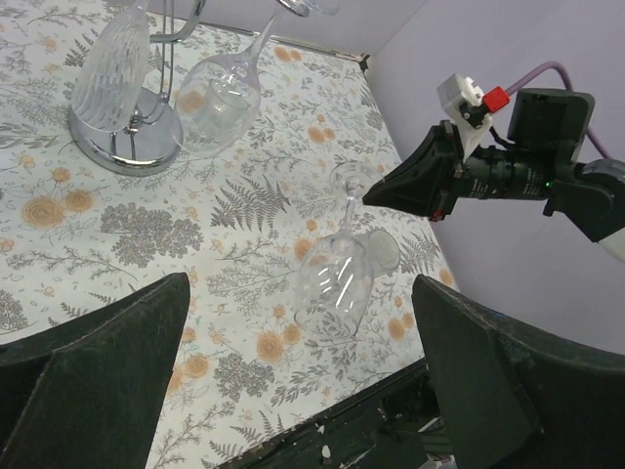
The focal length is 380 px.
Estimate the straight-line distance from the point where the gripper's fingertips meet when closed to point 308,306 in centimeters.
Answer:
45.6

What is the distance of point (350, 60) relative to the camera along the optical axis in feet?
3.156

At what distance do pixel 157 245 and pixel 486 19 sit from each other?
789 mm

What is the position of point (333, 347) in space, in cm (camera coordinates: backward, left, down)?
(-59.4, -4.4, 16.9)

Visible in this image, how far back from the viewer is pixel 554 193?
39.3 centimetres

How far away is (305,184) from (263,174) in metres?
0.086

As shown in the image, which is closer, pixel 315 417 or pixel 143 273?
pixel 143 273

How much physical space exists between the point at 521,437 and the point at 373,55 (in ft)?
3.588

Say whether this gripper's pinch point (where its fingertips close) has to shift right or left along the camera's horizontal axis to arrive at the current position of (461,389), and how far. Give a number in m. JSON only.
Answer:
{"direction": "right", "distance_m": 0.044}

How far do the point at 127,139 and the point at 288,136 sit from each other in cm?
30.0

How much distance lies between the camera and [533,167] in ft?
1.341

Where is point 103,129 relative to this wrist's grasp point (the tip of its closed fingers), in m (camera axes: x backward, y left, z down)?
(-0.240, 0.206, -0.129)

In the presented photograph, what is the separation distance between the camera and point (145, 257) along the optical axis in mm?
486

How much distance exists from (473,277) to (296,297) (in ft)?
1.582

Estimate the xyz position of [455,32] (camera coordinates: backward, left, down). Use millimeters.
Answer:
(-841, -334, -455)

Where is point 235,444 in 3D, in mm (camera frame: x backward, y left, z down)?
(-459, 83, 249)

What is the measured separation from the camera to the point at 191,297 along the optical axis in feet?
1.639

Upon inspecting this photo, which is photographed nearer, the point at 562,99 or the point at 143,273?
the point at 562,99

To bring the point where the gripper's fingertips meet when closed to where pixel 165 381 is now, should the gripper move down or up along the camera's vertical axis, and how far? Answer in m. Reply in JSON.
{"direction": "down", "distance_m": 0.029}

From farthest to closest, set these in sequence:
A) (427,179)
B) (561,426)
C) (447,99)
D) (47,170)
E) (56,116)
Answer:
(56,116) > (47,170) > (427,179) > (447,99) > (561,426)

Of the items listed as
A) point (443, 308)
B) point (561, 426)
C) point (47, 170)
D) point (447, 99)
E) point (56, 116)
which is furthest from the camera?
point (56, 116)

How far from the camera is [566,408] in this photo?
2.46 inches

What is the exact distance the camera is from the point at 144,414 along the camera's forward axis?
0.108 metres

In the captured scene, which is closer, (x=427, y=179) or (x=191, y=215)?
(x=427, y=179)

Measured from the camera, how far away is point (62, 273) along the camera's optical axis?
0.426m

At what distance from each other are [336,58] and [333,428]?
0.807 metres

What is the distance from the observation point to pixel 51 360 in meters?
0.069
